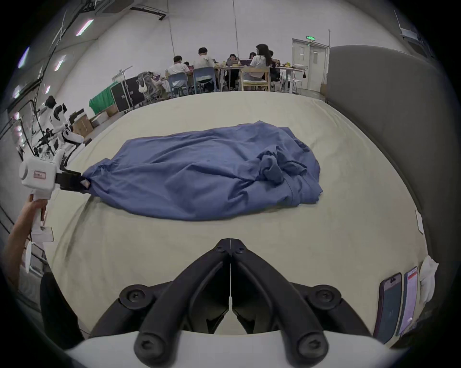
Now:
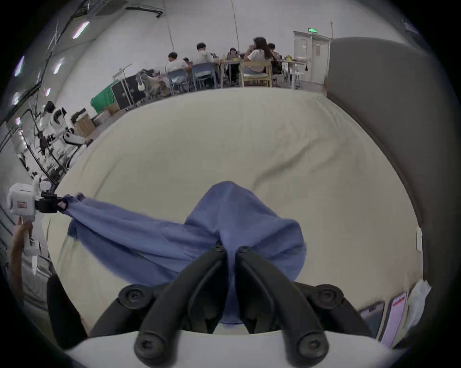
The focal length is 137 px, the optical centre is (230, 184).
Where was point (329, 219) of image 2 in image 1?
[341, 200]
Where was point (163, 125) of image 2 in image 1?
[170, 120]
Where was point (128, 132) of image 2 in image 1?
[132, 127]
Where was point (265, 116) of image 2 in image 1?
[271, 115]
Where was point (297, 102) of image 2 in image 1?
[299, 104]
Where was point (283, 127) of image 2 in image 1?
[290, 125]
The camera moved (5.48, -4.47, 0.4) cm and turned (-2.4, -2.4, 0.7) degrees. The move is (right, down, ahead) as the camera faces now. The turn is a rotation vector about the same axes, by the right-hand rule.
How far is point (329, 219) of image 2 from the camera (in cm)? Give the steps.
Same point in image 1: (341, 200)
Lens distortion: too large to triangulate
Estimated depth ≈ 21.0 cm
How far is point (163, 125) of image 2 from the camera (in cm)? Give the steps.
Same point in image 1: (170, 120)
Lens distortion: too large to triangulate
Estimated depth ≈ 57.1 cm
